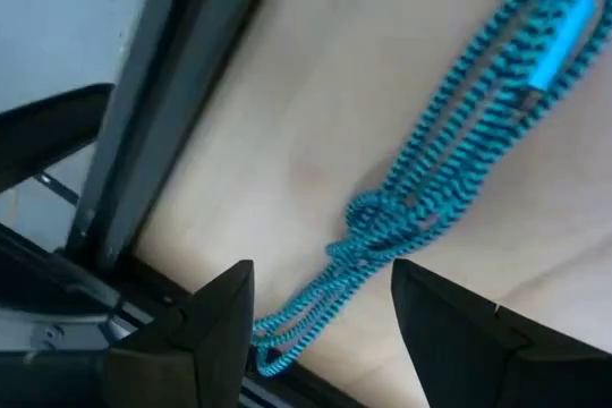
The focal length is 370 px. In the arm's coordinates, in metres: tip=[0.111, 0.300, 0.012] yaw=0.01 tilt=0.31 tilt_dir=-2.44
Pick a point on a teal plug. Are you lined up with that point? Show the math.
Teal plug: pixel (562, 45)
Spot straight below the gripper: (328, 244)
Error right in the picture ~ 0.046 m
Error up in the picture ~ 0.063 m
Picture right, in the arm's axes = (cos(yaw), sin(yaw)) = (cos(0.01), sin(0.01)) = (1.000, 0.010)
Picture up, in the arm's axes = (-sin(yaw), cos(yaw)) = (-0.010, 1.000)
Move = error right * picture right + error up * picture up = 0.046 * (1.000, 0.010) + 0.063 * (-0.010, 1.000) = (0.045, 0.063) m
New position = tip + move = (0.111, 0.300) + (0.045, 0.063) = (0.156, 0.363) m
Length of the move = sqrt(0.045**2 + 0.063**2) = 0.077 m
Lined up (within 0.02 m)? 0.077 >= 0.02, so no
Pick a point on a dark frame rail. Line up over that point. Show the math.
Dark frame rail: pixel (167, 125)
Spot straight below the gripper: (328, 244)
Error right in the picture ~ -0.049 m
Error up in the picture ~ 0.038 m
Picture right, in the arm's axes = (cos(yaw), sin(yaw)) = (cos(0.01), sin(0.01)) = (1.000, 0.010)
Picture up, in the arm's axes = (-sin(yaw), cos(yaw)) = (-0.010, 1.000)
Move = error right * picture right + error up * picture up = -0.049 * (1.000, 0.010) + 0.038 * (-0.010, 1.000) = (-0.049, 0.038) m
New position = tip + move = (0.111, 0.300) + (-0.049, 0.038) = (0.062, 0.338) m
Length of the move = sqrt((-0.049)**2 + 0.038**2) = 0.062 m
Lined up already (within 0.02 m)? 0.062 >= 0.02, so no
